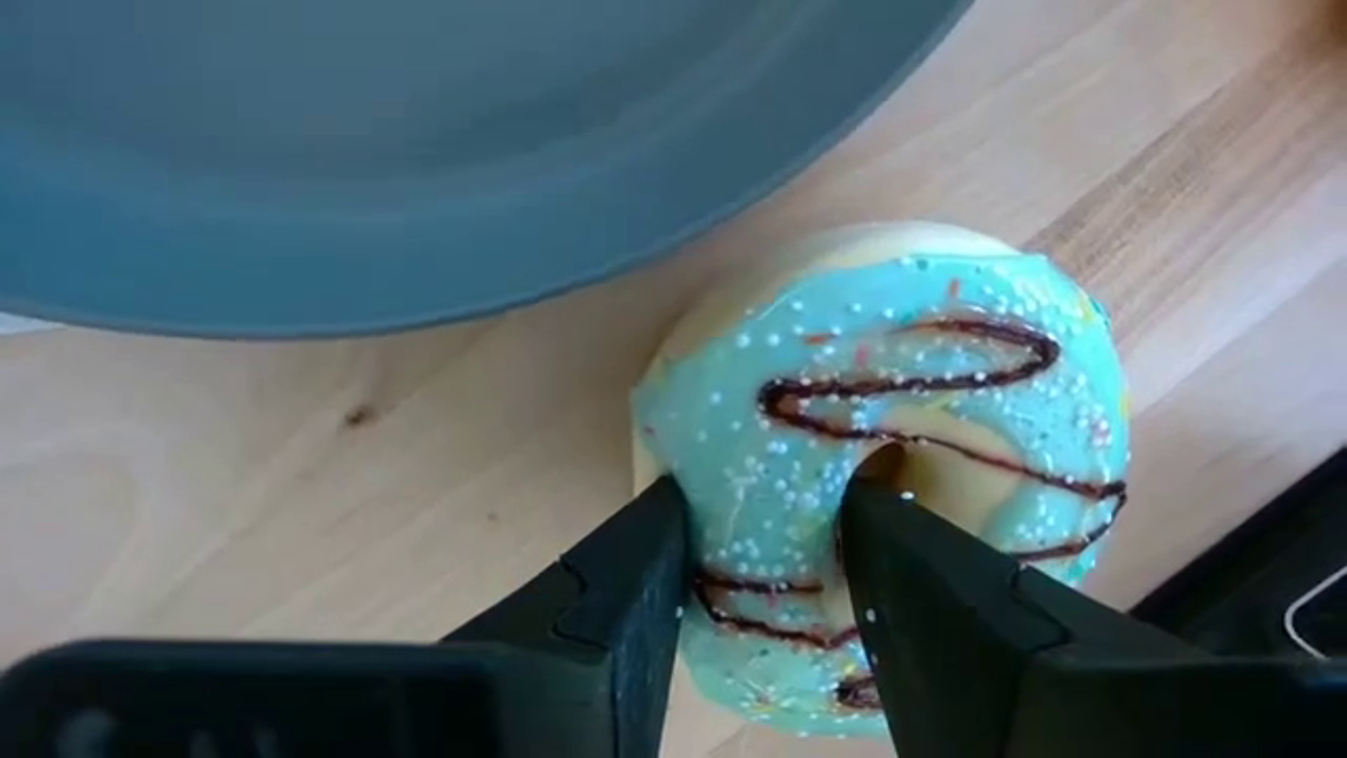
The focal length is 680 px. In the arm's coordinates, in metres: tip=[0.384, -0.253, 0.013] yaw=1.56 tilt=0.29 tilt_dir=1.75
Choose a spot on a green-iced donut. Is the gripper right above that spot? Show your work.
Green-iced donut: at (925, 401)
Going straight down, the gripper lands at: (742, 506)
Offset right in the picture ≈ 0.014 m
Offset up in the picture ≈ 0.024 m
Picture right, in the arm's axes = (cos(yaw), sin(yaw)) = (cos(1.56), sin(1.56)) = (0.011, 1.000)
Picture up, in the arm's axes = (-sin(yaw), cos(yaw)) = (-1.000, 0.011)
Move = offset right × picture right + offset up × picture up = 0.014 × (0.011, 1.000) + 0.024 × (-1.000, 0.011) = (-0.024, 0.014) m
New position = tip + move = (0.384, -0.253) + (-0.024, 0.014) = (0.360, -0.239) m
Distance to move = √((-0.024)² + 0.014²) = 0.028 m
Lined up (within 0.02 m)? 0.028 ≥ 0.02, so no
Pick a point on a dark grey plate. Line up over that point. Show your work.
Dark grey plate: at (421, 146)
Going straight down, the gripper lands at: (742, 506)
Offset right in the picture ≈ -0.044 m
Offset up in the picture ≈ 0.055 m
Picture right, in the arm's axes = (cos(yaw), sin(yaw)) = (cos(1.56), sin(1.56)) = (0.011, 1.000)
Picture up, in the arm's axes = (-sin(yaw), cos(yaw)) = (-1.000, 0.011)
Move = offset right × picture right + offset up × picture up = -0.044 × (0.011, 1.000) + 0.055 × (-1.000, 0.011) = (-0.055, -0.043) m
New position = tip + move = (0.384, -0.253) + (-0.055, -0.043) = (0.329, -0.296) m
Distance to move = √((-0.055)² + (-0.043)²) = 0.070 m
Lined up to begin with (within 0.02 m)? 0.070 ≥ 0.02, so no
